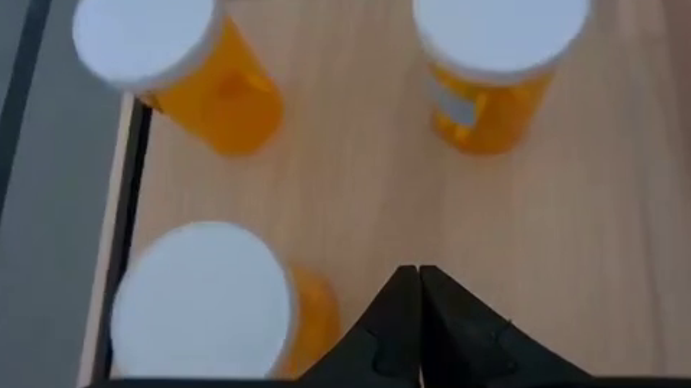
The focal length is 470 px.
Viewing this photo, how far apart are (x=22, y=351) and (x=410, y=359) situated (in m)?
1.46

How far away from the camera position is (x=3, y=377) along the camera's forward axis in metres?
1.20

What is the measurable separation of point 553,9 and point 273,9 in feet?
0.44

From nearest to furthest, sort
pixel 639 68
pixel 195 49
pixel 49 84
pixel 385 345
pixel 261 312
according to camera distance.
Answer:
1. pixel 385 345
2. pixel 261 312
3. pixel 195 49
4. pixel 639 68
5. pixel 49 84

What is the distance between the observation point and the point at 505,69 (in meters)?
0.11

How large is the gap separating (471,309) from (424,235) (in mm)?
89

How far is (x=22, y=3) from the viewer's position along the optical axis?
1572 millimetres

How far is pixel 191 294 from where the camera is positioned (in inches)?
4.33

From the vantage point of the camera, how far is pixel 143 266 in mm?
113

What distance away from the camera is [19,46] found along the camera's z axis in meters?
1.52

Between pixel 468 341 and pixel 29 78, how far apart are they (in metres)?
1.74

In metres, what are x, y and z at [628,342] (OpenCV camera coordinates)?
(0.117, 0.062, 0.182)

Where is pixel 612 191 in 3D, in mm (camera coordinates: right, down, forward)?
(120, -1, 201)

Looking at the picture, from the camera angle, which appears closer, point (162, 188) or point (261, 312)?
point (261, 312)

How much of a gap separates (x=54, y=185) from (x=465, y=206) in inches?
56.88

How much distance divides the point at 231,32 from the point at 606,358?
189 millimetres

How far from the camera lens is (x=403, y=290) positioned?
0.09 meters

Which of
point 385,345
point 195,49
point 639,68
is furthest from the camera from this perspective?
point 639,68

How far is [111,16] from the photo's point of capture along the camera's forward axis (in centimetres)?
13.9

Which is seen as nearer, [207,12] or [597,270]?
[207,12]

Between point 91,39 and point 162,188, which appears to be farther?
point 162,188

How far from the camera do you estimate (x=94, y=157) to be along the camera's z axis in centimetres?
133.8

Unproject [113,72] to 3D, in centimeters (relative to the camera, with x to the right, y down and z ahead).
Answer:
(-6.4, -3.3, 13.6)
